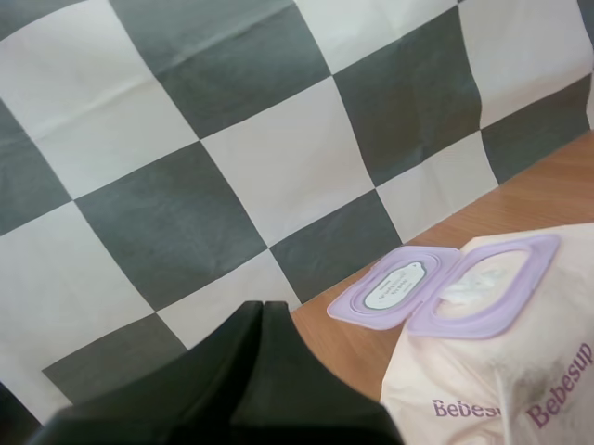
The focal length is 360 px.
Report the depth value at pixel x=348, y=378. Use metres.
0.319

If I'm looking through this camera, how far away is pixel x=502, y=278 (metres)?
0.222

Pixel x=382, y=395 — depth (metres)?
0.212

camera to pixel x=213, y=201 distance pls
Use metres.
0.417

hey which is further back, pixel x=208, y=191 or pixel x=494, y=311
pixel x=208, y=191

